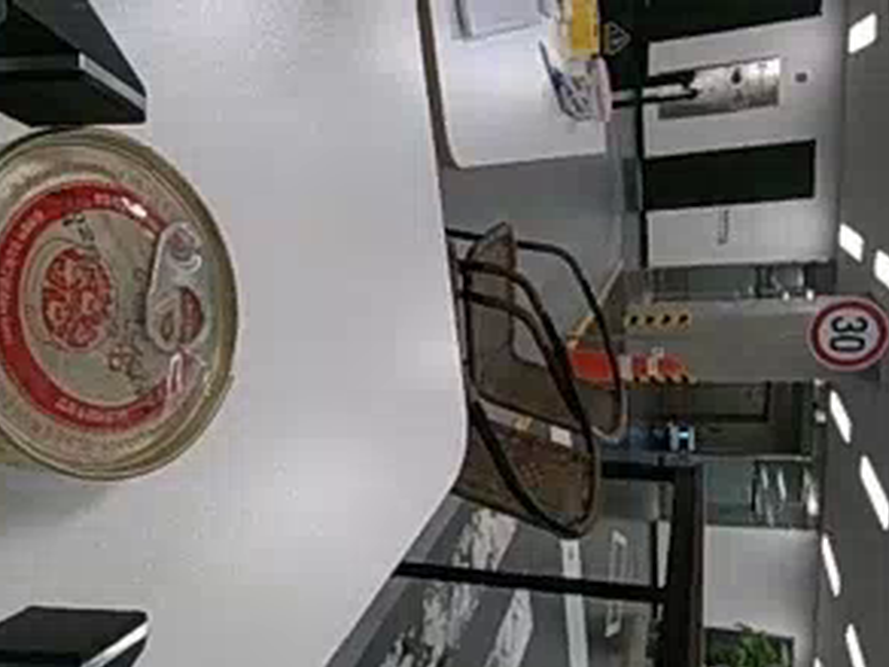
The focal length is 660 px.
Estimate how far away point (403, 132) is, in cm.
35.8
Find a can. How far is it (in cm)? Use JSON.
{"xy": [77, 303], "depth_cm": 13.4}
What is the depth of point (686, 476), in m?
1.347
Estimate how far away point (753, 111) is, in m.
7.526
